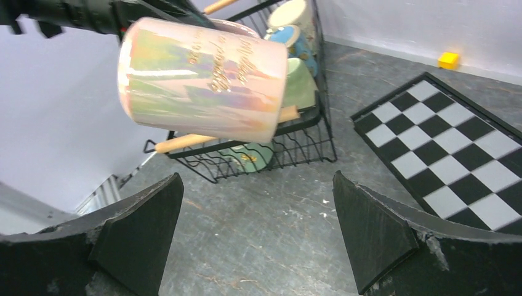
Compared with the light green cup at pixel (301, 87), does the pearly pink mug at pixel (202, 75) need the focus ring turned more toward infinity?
no
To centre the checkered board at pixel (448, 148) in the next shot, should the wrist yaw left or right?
right
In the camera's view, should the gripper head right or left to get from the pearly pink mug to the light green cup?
right
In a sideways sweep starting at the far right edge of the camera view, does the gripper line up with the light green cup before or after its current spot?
before
